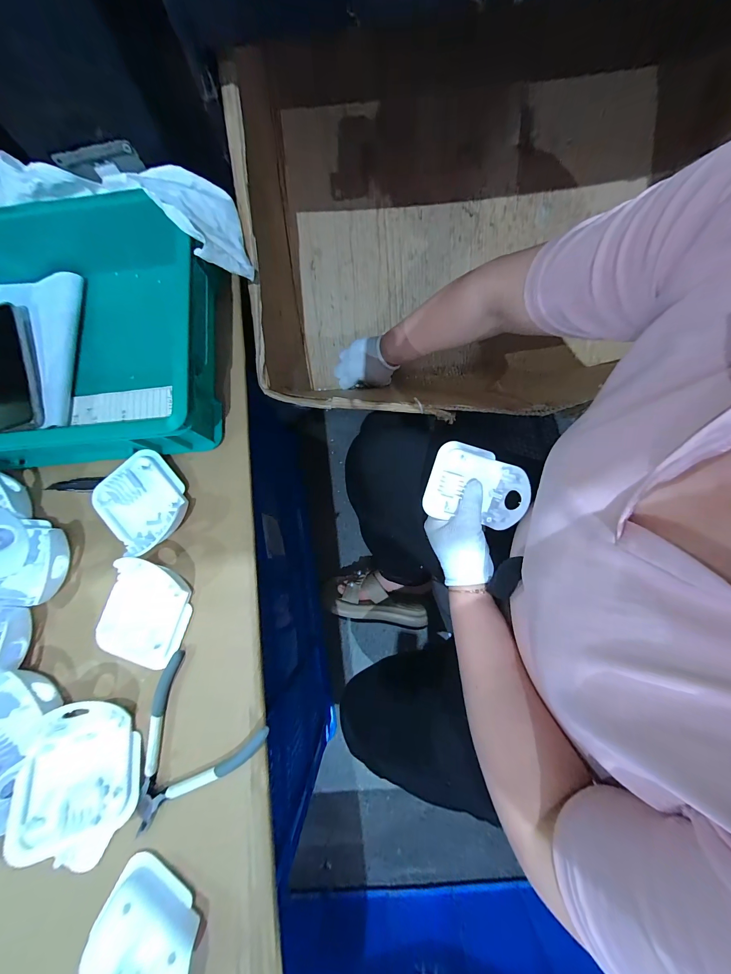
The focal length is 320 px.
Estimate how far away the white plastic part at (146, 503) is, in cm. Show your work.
Edge pixels: (109, 529), (177, 475)
True span ≈ 9.0 cm
Span in the image = √((177 - 109)² + (529 - 475)²) = 87 px
Depth = focal length × true span / span in the image = 320 × 9.0 / 87 = 33.1 cm
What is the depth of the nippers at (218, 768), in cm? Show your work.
Edge pixels: (182, 650), (138, 832)
True span ≈ 17.1 cm
Span in the image = √((182 - 138)² + (832 - 650)²) = 187 px
Depth = focal length × true span / span in the image = 320 × 17.1 / 187 = 29.3 cm
